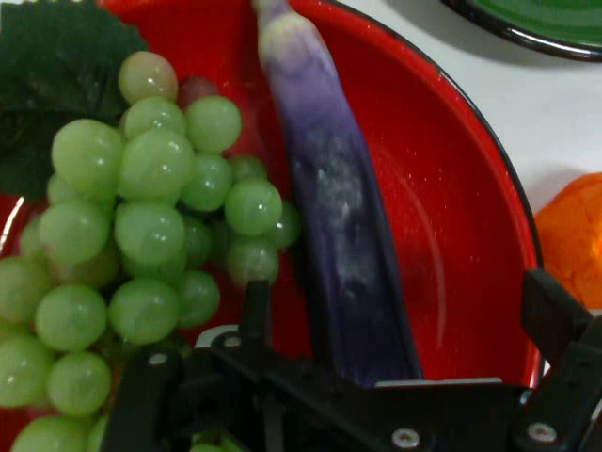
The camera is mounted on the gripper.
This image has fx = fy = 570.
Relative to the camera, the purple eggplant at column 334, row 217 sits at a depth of 204 millimeters.
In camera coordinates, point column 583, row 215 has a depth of 215 millimeters.
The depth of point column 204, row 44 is 231 millimeters.
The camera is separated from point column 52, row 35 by 204 millimeters.
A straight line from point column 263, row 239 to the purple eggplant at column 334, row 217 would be 27 millimeters long.
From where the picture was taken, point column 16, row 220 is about 231 millimeters away.
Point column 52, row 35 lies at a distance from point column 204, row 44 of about 56 millimeters.
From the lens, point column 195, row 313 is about 195 millimeters away.
